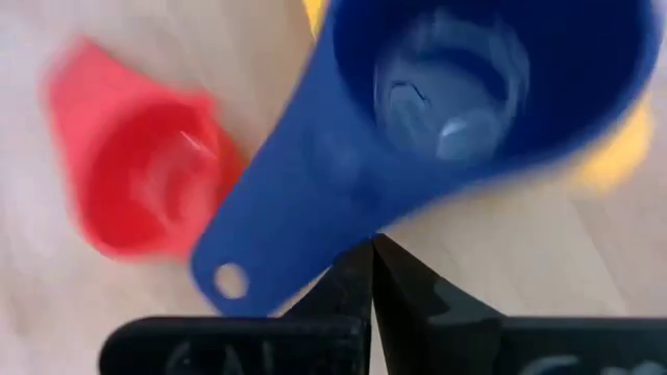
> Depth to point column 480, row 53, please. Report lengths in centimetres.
11.9 cm
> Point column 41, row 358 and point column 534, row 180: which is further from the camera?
point column 41, row 358
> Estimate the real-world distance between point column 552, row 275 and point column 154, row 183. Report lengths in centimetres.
15.3 cm
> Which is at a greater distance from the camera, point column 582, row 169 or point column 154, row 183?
point column 154, row 183
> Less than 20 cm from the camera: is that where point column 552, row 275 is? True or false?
true
